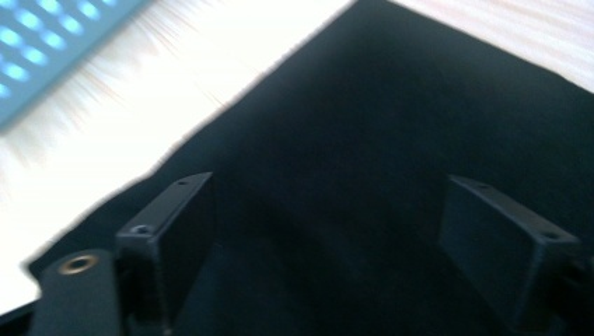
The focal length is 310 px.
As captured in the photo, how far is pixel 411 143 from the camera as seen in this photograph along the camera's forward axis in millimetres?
146

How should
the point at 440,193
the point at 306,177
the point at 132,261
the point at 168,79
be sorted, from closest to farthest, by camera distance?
1. the point at 132,261
2. the point at 440,193
3. the point at 306,177
4. the point at 168,79

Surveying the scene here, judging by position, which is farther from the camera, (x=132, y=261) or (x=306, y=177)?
(x=306, y=177)

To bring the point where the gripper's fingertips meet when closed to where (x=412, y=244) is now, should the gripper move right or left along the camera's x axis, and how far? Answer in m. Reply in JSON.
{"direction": "right", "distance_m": 0.038}

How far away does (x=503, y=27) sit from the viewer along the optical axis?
16.6 cm

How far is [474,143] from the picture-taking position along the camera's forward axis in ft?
0.458

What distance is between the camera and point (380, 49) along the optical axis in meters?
0.166

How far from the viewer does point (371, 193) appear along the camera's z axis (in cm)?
14.1

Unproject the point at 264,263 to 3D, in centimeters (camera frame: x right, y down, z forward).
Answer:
(-1.5, 4.3, 13.8)

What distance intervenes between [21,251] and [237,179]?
0.128m

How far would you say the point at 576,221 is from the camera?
0.392 ft

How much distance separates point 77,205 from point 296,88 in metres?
0.140

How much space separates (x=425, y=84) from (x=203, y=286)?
0.140 meters

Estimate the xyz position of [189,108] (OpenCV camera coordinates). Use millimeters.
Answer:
(-65, -36, 184)

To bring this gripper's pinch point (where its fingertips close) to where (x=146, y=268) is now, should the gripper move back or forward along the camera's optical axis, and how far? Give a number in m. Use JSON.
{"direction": "back", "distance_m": 0.052}

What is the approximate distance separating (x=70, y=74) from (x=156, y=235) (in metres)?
0.221

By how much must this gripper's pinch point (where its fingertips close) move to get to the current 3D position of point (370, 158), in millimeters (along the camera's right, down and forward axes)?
(27, -11, 36)

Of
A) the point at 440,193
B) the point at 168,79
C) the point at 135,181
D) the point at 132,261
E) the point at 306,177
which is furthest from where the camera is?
the point at 168,79

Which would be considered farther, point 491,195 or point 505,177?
point 505,177

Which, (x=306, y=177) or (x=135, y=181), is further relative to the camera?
(x=135, y=181)

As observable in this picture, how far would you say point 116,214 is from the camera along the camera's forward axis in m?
0.162

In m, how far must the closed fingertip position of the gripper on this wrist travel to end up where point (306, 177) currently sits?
0.038

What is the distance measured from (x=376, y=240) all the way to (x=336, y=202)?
0.024 meters

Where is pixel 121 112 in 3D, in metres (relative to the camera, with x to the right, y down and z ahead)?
(-0.112, -0.035, 0.193)

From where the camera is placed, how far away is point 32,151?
194mm

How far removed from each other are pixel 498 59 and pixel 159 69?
0.198 m

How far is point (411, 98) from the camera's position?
0.501ft
